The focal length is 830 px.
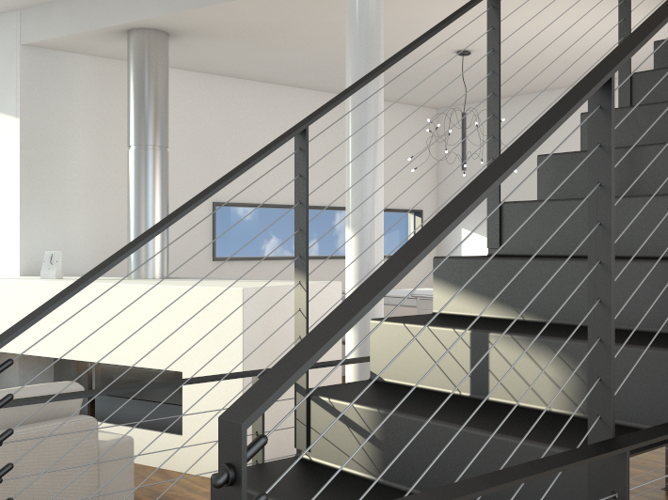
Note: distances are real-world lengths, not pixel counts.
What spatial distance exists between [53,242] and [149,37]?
1.42 meters

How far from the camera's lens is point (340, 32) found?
4.59 metres

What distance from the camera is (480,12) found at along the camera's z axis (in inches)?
163

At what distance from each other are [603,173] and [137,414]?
3.08 metres

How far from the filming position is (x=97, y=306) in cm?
415

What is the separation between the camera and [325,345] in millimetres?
1006

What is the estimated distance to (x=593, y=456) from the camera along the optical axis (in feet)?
4.12

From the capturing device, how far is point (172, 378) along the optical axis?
12.7 ft

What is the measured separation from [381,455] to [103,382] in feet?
8.46

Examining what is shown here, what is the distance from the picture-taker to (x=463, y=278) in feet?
7.64

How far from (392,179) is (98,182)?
98.2 inches

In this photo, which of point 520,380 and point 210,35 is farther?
point 210,35

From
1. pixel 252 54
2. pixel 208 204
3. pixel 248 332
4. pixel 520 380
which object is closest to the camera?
pixel 520 380

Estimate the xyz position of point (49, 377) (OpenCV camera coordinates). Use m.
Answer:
(-1.46, 0.65, 4.40)

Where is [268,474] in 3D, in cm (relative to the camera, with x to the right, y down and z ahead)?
(-15, 52, 196)

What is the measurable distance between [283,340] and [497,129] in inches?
66.9

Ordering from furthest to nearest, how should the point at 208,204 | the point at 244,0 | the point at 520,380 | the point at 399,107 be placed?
the point at 399,107 > the point at 208,204 > the point at 244,0 > the point at 520,380

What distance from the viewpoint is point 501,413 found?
1.80 m

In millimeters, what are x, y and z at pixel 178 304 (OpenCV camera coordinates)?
(-703, 245, 3839)

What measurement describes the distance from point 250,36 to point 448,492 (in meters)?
3.97

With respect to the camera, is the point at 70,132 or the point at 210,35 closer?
the point at 210,35

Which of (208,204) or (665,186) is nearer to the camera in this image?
(665,186)

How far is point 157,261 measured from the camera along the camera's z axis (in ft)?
15.1
